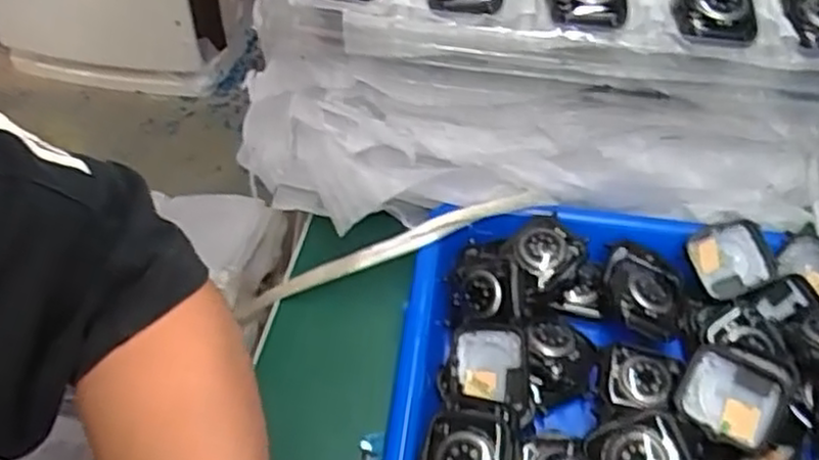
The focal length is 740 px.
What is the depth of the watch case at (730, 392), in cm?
34.2
